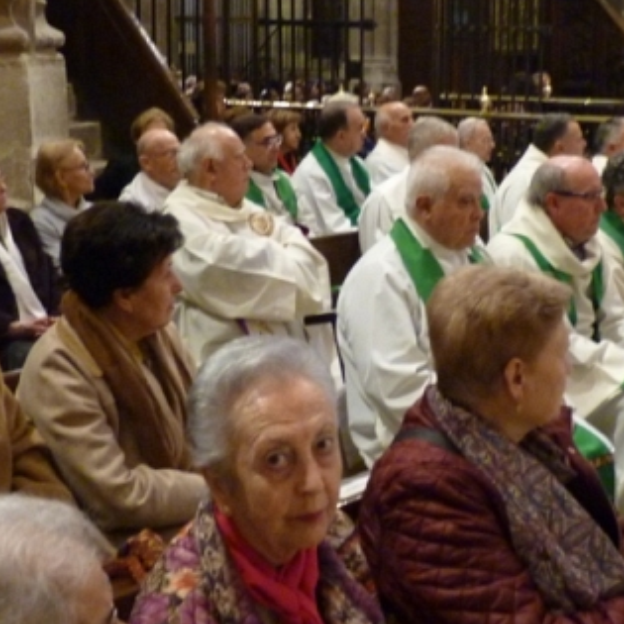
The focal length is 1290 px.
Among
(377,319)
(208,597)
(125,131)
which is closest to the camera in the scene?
(208,597)

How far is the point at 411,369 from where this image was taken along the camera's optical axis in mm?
3914

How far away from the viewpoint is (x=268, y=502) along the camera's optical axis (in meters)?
1.89

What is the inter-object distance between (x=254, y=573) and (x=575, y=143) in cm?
507

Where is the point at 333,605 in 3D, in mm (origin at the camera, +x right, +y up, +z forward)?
(34, -444, 1981)

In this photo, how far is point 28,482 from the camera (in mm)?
2718

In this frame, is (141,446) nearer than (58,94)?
Yes

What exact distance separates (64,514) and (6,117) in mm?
4845

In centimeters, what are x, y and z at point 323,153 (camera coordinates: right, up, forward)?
(7, 94, 765)

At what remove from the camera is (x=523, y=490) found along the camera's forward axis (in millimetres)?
2200

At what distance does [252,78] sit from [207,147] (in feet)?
30.3

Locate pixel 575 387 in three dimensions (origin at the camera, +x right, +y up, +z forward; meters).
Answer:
(0.87, -0.25, 4.23)

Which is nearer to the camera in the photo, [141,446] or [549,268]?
[141,446]

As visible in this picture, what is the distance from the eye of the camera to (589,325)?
4.58 metres

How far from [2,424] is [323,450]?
964mm

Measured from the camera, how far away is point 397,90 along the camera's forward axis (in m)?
9.93

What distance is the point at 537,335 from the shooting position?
7.37 feet

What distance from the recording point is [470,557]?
2093 millimetres

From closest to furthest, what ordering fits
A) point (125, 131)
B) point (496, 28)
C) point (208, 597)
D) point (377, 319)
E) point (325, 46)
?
point (208, 597)
point (377, 319)
point (125, 131)
point (496, 28)
point (325, 46)

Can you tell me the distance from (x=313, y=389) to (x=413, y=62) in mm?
13941

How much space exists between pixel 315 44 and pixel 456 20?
102 inches

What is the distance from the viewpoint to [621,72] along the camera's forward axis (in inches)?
463

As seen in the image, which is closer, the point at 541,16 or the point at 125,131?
the point at 125,131
